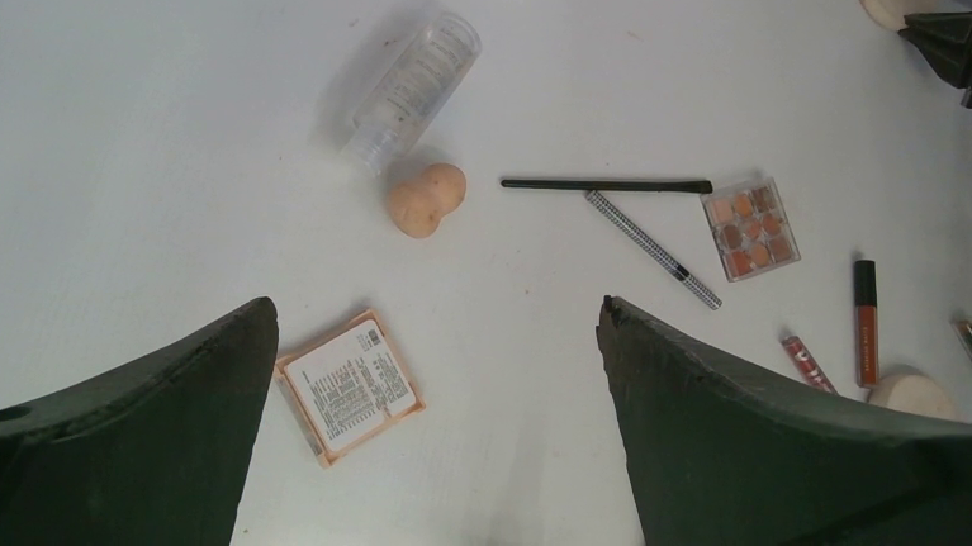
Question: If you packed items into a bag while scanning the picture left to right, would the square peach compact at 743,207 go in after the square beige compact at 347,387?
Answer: yes

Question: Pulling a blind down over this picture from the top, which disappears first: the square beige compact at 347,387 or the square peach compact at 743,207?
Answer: the square peach compact

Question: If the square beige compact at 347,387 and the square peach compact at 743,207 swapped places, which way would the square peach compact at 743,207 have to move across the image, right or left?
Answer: left

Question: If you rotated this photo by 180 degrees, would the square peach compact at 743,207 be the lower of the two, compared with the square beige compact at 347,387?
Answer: yes

